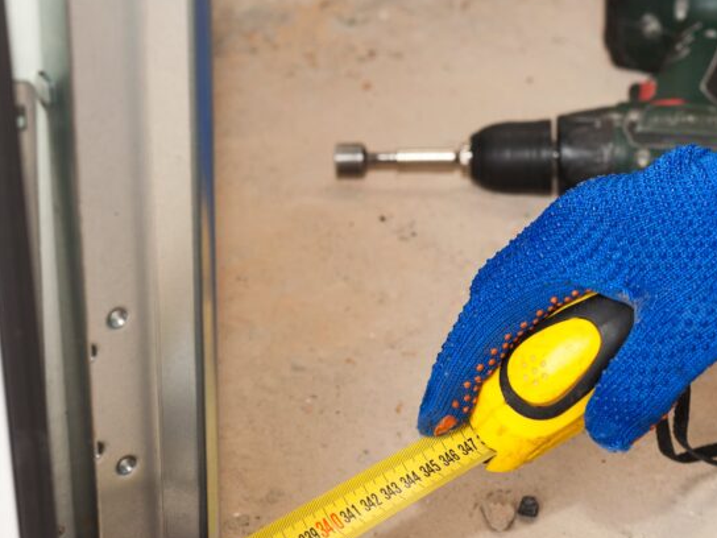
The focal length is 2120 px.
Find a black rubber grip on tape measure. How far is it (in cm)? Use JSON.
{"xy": [609, 346], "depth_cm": 84.2}
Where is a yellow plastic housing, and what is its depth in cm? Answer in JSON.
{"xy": [537, 388], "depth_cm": 84.2}
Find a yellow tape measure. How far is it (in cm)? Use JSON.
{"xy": [400, 479], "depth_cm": 88.1}
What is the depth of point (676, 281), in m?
0.842
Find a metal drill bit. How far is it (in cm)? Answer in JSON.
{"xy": [397, 160], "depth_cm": 122.3}
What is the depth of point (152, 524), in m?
0.822
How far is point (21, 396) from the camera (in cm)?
67.9
